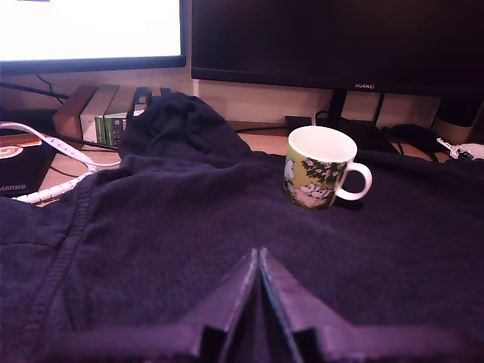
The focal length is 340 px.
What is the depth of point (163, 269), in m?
0.31
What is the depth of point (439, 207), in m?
0.44
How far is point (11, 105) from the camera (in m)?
0.62
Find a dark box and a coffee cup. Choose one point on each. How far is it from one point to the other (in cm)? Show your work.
Dark box: at (19, 163), depth ≈ 43.9 cm
Coffee cup: at (321, 168), depth ≈ 38.9 cm
Gap in the image plane ≈ 37.6 cm
Depth gap = 43.9 - 38.9 = 5.0 cm
Straight-line distance = √(gap in the image plane² + depth gap²) = √(37.6² + 5.0²) = 37.9 cm
